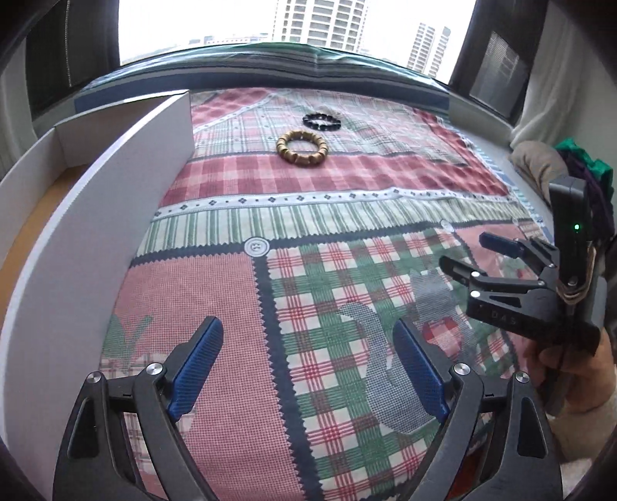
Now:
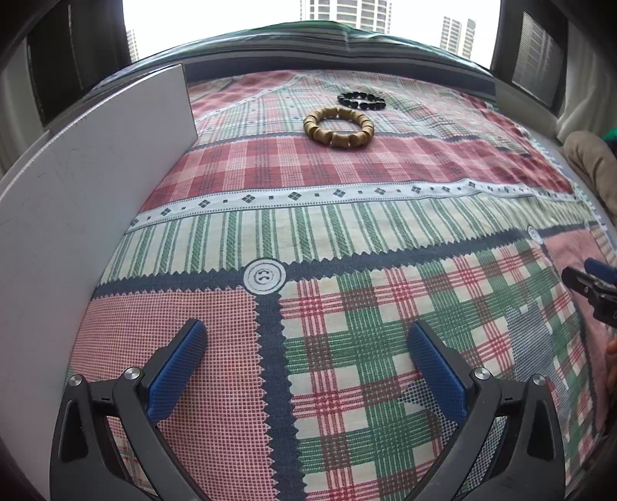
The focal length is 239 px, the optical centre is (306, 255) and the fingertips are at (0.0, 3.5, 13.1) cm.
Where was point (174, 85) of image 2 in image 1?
[183, 110]
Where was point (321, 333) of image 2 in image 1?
[291, 276]
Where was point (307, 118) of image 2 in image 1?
[279, 140]
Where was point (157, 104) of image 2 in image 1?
[173, 126]
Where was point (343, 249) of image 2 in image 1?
[302, 232]
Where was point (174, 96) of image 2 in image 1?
[183, 119]
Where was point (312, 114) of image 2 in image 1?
[282, 137]
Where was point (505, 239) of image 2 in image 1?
[415, 228]
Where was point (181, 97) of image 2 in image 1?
[187, 120]
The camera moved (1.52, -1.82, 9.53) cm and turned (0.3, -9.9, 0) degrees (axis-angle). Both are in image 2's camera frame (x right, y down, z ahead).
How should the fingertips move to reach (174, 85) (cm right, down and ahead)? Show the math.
Match in image 1: (183, 110)
Lens distortion: too large to triangulate
Depth by eye: about 16.1 cm
Right of the camera: about -12.9 cm
Down from the camera: about -16.6 cm
Offset = (right, down, depth) - fingertips = (-12.9, -16.6, 16.1) - (0.0, 3.5, 13.1) = (-12.9, -20.1, 3.0) cm
If I closed now, would that point be between the fingertips? no
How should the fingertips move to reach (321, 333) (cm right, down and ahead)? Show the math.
Match in image 1: (291, 276)
Lens distortion: small
Corrected for the turn = (291, 276) rotated by (-0.3, 9.9, 0) degrees = (332, 277)
Shift in y = 277 - 333 = -56 px
Pixels from centre = 277 - 255 = 22 px
Depth = (focal length * move down - pixels from centre * move ahead) / shift = (239 * (-1.82) - 22 * 9.53) / (-56) = (-434.98 - 209.66) / (-56) = -644.64 / (-56) = 11.5 cm
Right of the camera: about 0.8 cm
Down from the camera: about 4.0 cm
Offset = (right, down, depth) - fingertips = (0.8, 4.0, 11.5) - (0.0, 3.5, 13.1) = (0.8, 0.5, -1.6) cm
If I closed now, would that point be between the fingertips? yes
